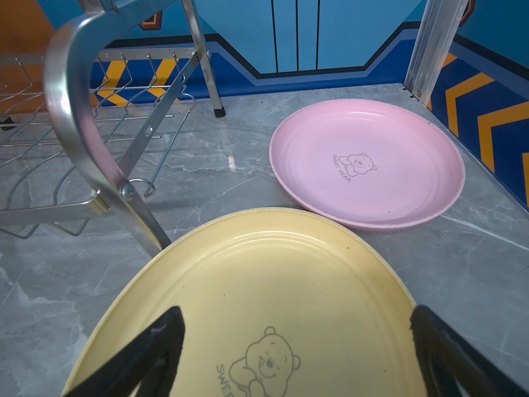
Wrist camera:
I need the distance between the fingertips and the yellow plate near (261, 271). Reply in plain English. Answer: About 8.9 centimeters straight-line.
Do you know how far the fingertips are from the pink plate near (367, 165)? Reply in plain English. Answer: It measures 20.1 centimeters.
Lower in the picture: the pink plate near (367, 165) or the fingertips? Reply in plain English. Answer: In the picture, the fingertips appear lower than the pink plate near (367, 165).
